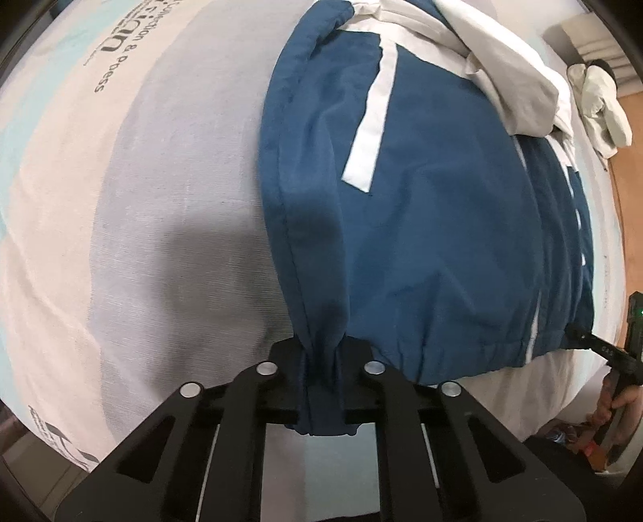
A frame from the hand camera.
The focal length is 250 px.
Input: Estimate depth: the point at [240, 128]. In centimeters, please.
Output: Around 13.8 cm
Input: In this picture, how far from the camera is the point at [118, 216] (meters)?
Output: Around 0.117 m
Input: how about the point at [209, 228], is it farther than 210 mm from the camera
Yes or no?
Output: No
